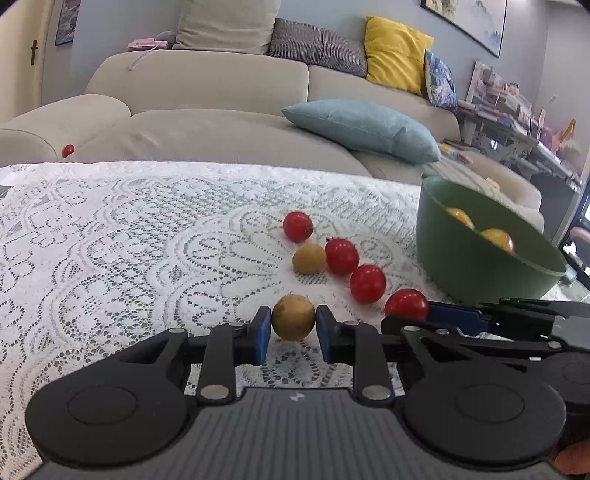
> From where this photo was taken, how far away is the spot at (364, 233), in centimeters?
31.8 centimeters
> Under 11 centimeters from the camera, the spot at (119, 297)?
nope
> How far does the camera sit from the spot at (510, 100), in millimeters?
1222 millimeters
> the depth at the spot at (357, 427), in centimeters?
4.6 centimeters
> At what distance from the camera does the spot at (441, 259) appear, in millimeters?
225 millimeters
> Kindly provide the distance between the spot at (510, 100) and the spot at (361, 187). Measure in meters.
1.759 meters
